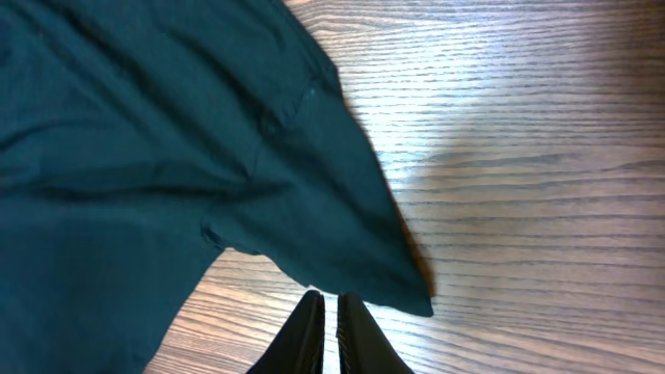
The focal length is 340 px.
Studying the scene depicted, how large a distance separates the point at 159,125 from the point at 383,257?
20.3 centimetres

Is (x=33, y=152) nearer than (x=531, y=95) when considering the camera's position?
No

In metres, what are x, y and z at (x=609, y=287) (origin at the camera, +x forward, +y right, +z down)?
(0.205, 0.172, 0.063)

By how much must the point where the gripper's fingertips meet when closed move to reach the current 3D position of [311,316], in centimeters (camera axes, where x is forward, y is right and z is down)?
(-2.0, -0.4, -0.6)

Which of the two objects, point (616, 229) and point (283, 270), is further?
point (283, 270)

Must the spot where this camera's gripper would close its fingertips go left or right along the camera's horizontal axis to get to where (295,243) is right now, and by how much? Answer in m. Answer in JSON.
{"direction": "left", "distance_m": 0.025}

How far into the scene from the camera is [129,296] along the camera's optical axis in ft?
1.031

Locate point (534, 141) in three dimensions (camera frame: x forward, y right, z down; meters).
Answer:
(0.204, 0.125, -0.027)

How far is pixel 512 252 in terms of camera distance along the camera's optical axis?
21.9 cm

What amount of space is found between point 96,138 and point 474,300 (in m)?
0.335

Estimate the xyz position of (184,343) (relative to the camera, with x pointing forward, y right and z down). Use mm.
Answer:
(320, -139, 151)

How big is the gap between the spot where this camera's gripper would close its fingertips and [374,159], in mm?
152

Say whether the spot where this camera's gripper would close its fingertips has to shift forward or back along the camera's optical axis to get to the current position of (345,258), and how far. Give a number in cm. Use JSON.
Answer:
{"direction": "forward", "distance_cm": 14.5}

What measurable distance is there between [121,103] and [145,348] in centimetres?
23.7

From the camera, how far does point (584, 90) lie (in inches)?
7.54

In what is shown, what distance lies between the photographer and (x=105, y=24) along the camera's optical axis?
0.895ft

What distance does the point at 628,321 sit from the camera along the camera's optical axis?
20.5cm

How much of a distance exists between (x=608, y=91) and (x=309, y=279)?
0.219 m

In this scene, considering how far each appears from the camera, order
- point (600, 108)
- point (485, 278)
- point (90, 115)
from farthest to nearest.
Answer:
point (90, 115) > point (485, 278) > point (600, 108)

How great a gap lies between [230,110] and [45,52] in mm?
186

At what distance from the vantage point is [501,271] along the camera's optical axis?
8.76 inches

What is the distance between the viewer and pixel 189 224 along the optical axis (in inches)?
10.84

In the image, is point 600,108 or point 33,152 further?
point 33,152

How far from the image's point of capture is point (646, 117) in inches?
7.30

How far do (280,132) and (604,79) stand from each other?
0.662 ft

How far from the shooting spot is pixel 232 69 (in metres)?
0.250

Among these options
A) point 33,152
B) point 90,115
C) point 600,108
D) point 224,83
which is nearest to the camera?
point 600,108
